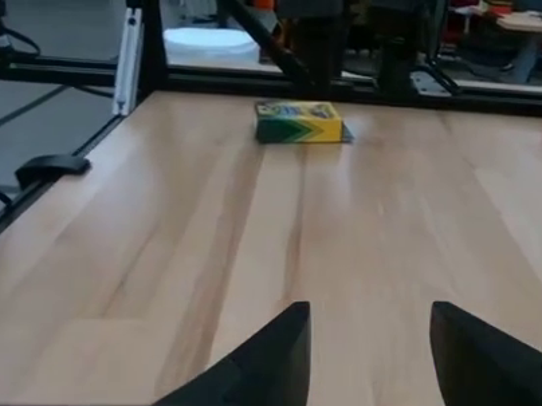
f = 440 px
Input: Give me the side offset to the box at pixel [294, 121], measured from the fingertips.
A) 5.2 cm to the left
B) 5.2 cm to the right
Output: A
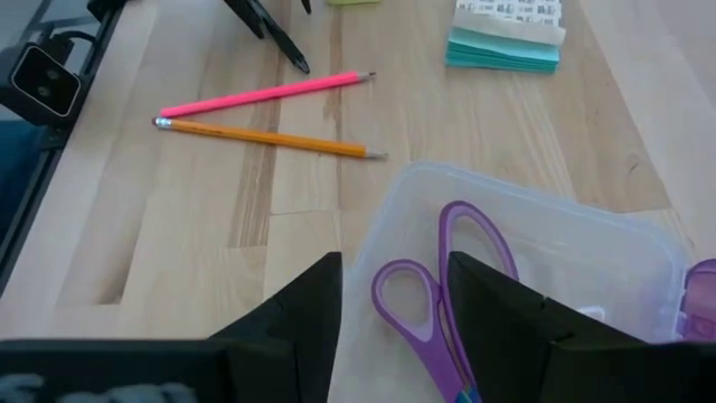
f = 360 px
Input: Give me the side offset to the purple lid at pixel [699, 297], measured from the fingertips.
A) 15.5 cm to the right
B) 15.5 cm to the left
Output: A
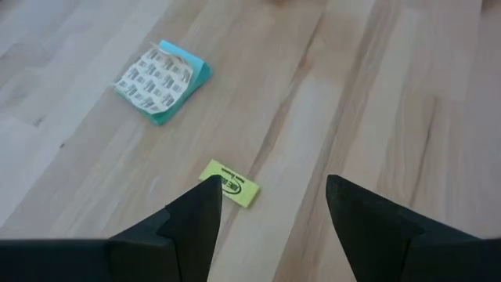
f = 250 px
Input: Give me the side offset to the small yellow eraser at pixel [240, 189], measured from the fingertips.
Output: 2.0 cm to the left.
